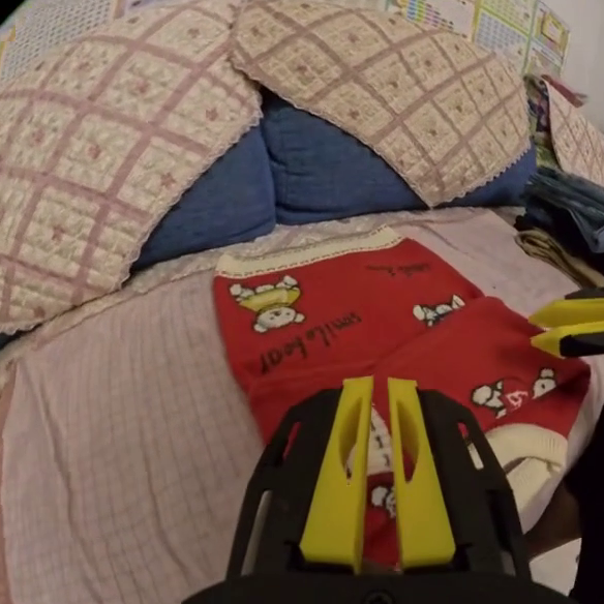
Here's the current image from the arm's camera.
**Question:** What's the distance from my viewpoint to the point at [302, 148]? Use m. Leave out the unit.
**Answer:** 0.70

**Question:** What distance is the point at [147, 247] from the camera at? Use m. Leave out the unit.
**Answer:** 0.61

**Question:** The point at [539, 454] is how far from the point at [147, 247]? Use m. Leave out the unit.
**Answer:** 0.78

